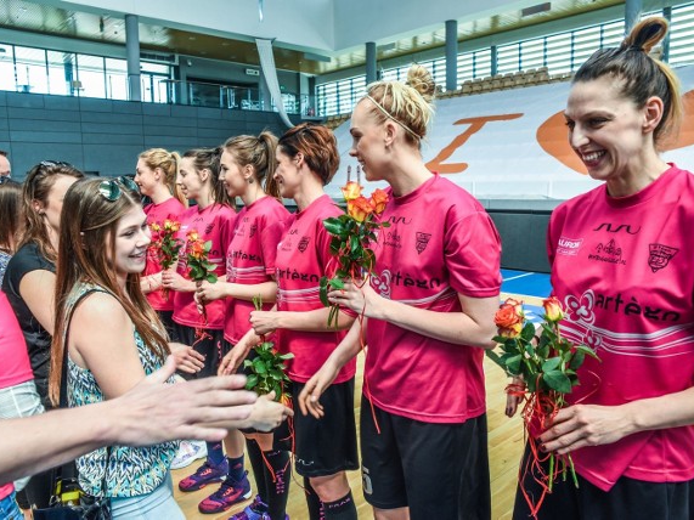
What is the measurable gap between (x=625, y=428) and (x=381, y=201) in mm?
852

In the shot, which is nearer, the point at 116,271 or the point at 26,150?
the point at 116,271

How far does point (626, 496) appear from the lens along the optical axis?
3.97ft

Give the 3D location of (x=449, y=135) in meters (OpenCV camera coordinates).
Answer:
(2.67, -3.26, 13.63)

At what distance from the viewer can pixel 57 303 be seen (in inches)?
56.8

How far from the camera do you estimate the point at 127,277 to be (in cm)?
158

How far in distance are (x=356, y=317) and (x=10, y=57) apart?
17314 millimetres

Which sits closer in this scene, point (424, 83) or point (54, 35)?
point (424, 83)

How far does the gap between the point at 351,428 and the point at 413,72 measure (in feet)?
4.45

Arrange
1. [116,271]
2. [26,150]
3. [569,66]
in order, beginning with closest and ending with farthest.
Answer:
[116,271] → [26,150] → [569,66]

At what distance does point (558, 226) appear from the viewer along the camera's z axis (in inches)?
58.0

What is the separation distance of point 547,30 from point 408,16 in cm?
438

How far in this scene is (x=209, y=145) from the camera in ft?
49.0

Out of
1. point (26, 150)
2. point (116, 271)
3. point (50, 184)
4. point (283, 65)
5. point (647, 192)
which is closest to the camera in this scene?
point (647, 192)

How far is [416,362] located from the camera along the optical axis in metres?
1.60

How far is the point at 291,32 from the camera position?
16.0 metres

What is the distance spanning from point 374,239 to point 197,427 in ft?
2.94

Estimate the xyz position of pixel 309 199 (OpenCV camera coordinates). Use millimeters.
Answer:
(-161, -257, 2206)

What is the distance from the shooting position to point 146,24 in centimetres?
1449

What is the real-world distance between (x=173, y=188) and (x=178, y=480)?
6.57 feet

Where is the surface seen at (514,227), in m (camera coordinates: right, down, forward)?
(2.79, -0.54, 8.70)

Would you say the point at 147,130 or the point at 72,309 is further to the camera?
the point at 147,130

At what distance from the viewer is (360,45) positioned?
54.4ft
